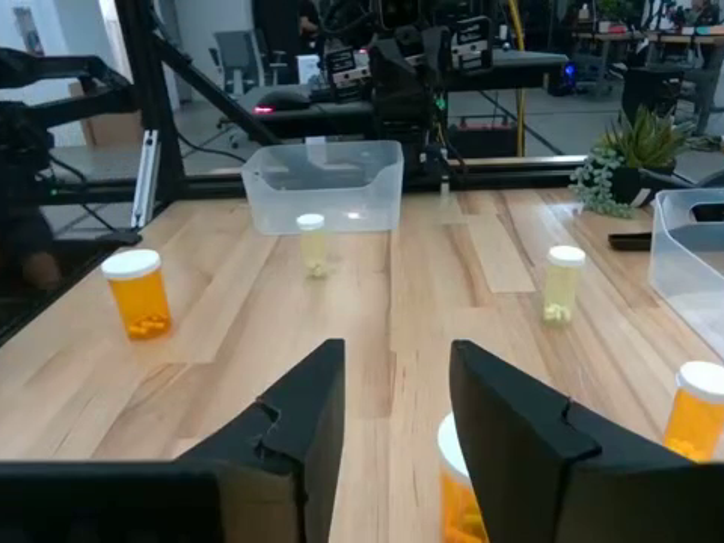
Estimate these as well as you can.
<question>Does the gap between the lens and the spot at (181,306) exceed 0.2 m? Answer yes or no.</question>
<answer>yes</answer>
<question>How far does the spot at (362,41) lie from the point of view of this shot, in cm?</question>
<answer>54.3 cm</answer>
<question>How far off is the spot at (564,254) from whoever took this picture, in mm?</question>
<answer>382 mm</answer>
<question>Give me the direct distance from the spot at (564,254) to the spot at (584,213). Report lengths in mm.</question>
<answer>278 mm</answer>
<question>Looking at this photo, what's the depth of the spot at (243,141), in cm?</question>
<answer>75.1 cm</answer>
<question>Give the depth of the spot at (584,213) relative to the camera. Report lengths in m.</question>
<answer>0.623 m</answer>
